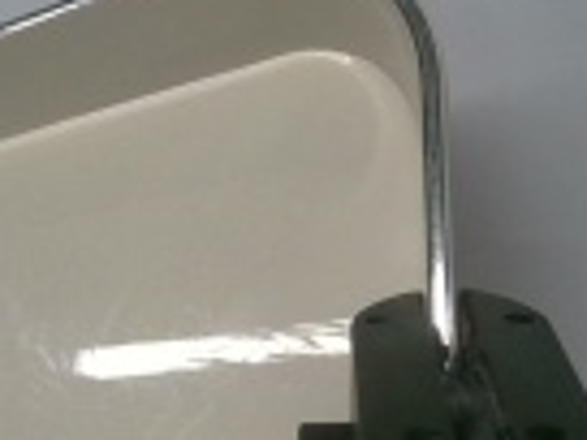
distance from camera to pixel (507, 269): 14 cm
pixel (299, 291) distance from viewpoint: 15 cm
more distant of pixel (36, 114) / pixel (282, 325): Pixel (36, 114)
